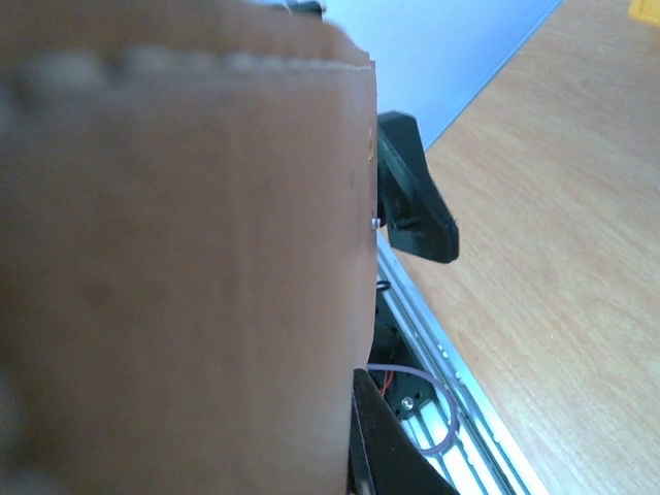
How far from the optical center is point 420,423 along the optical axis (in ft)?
1.584

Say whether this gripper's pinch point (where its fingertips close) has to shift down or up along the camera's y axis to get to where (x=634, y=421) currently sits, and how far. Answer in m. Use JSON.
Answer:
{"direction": "down", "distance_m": 0.116}

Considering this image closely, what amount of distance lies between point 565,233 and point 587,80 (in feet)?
0.692

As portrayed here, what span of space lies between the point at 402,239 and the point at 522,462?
0.319 meters

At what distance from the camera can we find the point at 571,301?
1.362 feet

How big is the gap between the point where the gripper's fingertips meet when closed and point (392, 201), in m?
0.128

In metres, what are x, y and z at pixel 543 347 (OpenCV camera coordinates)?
(0.225, 0.106, 0.417)

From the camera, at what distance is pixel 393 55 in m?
0.636

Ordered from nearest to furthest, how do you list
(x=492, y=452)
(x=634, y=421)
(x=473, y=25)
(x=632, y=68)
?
1. (x=634, y=421)
2. (x=492, y=452)
3. (x=632, y=68)
4. (x=473, y=25)

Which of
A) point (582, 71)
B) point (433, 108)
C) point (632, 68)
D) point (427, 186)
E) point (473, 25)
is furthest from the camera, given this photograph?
point (433, 108)

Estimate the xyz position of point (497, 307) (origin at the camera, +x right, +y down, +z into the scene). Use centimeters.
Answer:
(20.0, 7.4, 47.3)

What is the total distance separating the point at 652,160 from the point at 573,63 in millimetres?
194

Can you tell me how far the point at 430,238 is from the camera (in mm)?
173

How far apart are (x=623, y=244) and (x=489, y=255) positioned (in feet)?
0.469

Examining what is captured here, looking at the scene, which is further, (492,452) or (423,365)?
(423,365)

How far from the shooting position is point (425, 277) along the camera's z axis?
572 millimetres

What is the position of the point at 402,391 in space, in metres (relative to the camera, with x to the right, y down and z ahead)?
(0.094, 0.183, 0.505)

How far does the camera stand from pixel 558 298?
1.396 feet

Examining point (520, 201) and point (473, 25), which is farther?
point (473, 25)

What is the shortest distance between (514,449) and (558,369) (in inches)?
3.56

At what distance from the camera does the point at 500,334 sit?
457 mm

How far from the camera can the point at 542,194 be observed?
0.489 meters

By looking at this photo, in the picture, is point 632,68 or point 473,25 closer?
point 632,68

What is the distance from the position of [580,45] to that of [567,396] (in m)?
0.449

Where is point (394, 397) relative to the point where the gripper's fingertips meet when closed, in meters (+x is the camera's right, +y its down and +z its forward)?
(0.084, 0.158, 0.413)

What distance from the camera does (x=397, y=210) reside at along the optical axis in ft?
0.664

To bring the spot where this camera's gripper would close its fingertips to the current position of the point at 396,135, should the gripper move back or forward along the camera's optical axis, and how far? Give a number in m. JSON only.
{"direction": "forward", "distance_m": 0.092}
